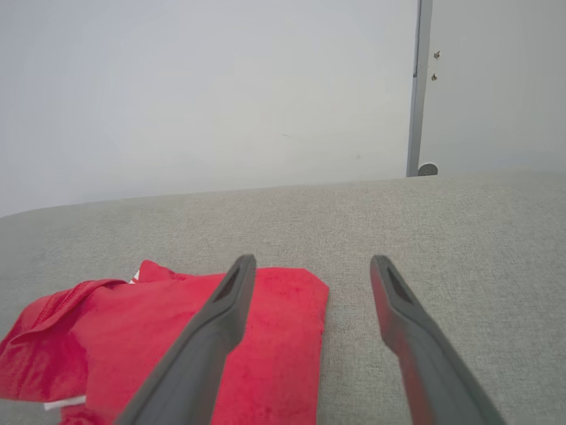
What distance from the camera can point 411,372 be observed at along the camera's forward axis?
2.63 inches

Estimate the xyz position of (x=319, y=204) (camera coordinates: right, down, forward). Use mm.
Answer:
(48, -10, 374)

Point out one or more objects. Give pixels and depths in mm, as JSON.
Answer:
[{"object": "garment", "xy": [138, 337], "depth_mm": 197}]

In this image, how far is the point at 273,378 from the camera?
171mm

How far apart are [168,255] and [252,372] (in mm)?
204

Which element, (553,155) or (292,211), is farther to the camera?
(553,155)

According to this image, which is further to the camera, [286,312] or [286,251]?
[286,251]

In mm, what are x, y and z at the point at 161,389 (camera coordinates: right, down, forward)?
(-25, 37, 63)

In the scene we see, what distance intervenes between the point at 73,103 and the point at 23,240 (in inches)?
12.61

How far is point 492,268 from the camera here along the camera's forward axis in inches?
9.44

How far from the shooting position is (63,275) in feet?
1.15

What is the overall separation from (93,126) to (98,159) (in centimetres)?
8.2

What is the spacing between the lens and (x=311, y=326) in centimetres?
19.9

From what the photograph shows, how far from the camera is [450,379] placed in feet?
0.19

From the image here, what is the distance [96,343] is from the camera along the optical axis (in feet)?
0.65

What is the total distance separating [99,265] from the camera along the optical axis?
35.1 cm

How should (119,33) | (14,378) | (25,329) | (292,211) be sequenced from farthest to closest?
1. (119,33)
2. (292,211)
3. (25,329)
4. (14,378)

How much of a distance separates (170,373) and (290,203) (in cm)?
32.8
